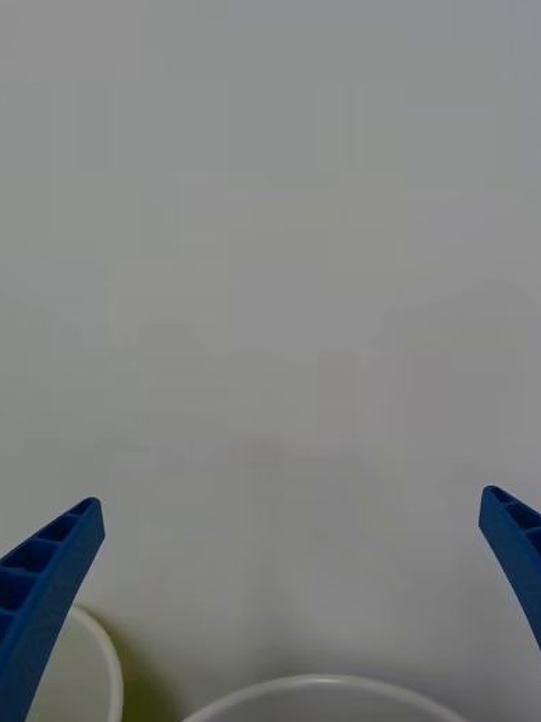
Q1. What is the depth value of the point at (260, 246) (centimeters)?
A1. About 26.4 centimeters from the camera.

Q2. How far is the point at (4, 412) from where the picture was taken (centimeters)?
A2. Approximately 32.0 centimeters.

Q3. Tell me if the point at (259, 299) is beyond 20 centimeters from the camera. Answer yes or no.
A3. yes

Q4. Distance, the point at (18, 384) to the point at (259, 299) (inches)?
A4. I'd say 6.0 inches.

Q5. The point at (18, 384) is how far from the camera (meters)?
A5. 0.317 meters, roughly.

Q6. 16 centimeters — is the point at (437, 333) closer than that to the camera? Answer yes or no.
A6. no

